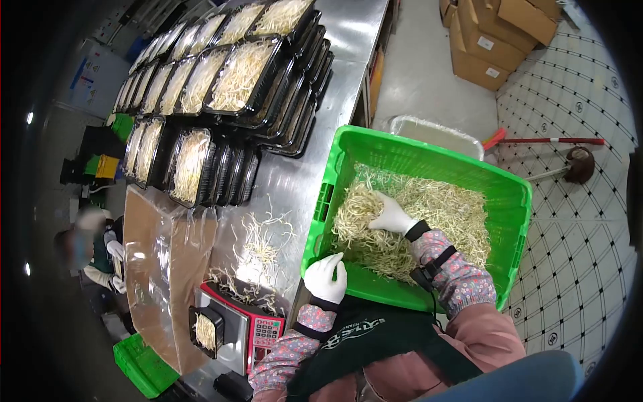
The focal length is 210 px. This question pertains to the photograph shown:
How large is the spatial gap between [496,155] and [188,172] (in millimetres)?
1890

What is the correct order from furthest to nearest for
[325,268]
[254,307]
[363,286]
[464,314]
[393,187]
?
[393,187] > [254,307] > [363,286] > [325,268] > [464,314]

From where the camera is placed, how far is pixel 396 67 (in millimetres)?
1397

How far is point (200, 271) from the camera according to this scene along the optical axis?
1.896 feet

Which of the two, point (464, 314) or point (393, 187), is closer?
point (464, 314)

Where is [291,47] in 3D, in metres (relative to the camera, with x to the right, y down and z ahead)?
(-0.081, -0.321, 0.347)

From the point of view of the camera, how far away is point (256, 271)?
595 millimetres

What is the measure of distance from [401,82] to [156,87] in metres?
1.567

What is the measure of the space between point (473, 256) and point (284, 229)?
1.960 feet

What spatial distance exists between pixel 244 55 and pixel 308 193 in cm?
39.4

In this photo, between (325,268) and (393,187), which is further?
(393,187)

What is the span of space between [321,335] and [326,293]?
10.5 cm

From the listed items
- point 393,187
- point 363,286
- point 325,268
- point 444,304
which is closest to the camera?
point 444,304

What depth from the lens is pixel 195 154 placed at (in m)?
0.381

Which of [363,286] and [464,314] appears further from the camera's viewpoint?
[363,286]

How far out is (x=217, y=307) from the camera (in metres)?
0.505

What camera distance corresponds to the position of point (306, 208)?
22.89 inches

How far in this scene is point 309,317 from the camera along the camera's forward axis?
400mm

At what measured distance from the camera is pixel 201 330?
1.441ft

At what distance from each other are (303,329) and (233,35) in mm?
707

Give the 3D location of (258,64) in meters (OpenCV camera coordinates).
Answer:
(-0.127, -0.242, 0.296)

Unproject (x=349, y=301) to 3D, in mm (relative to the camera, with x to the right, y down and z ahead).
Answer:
(68, 350, 639)

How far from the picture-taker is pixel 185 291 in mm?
496
